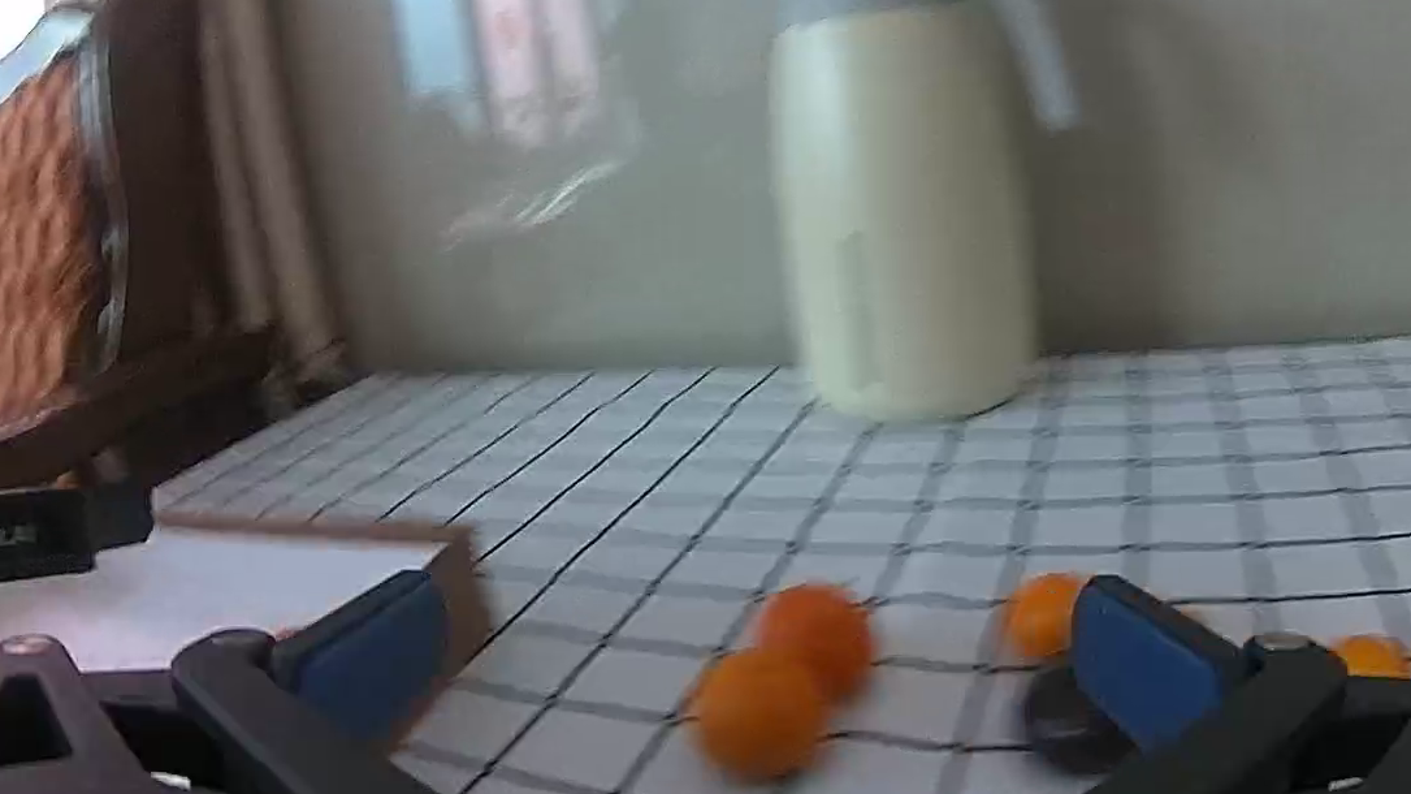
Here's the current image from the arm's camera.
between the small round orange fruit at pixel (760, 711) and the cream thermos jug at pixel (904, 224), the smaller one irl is the small round orange fruit.
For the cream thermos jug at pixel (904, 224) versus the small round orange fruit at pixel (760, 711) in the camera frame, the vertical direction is up.
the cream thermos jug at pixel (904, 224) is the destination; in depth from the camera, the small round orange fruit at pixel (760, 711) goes farther
